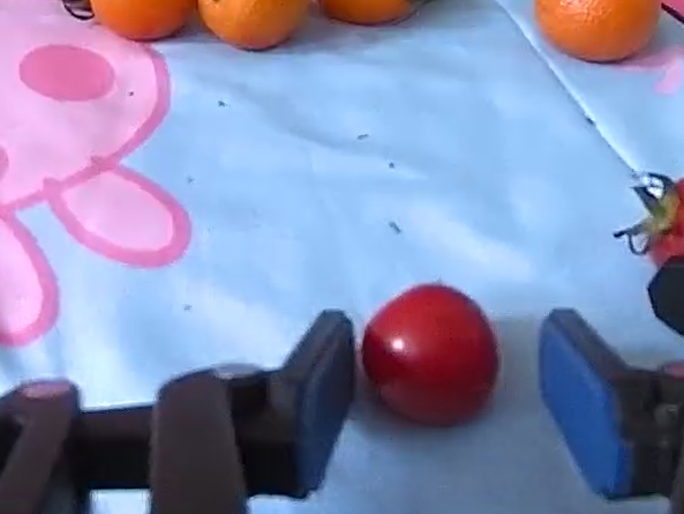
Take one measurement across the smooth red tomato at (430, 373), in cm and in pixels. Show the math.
Real size ≈ 2.6 cm
Edges: (430, 284), (430, 427)
Apparent size = 427 − 284 = 143 px
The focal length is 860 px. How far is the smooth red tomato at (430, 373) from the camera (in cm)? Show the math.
Depth = focal length × real size / apparent size = 860 × 2.6 / 143 = 15.6 cm
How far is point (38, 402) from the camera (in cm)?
8.9
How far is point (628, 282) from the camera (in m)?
0.20
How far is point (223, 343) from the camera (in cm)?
16.5
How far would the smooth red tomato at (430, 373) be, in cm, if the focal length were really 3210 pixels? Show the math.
Depth = focal length × real size / apparent size = 3210 × 2.6 / 143 = 58.4 cm
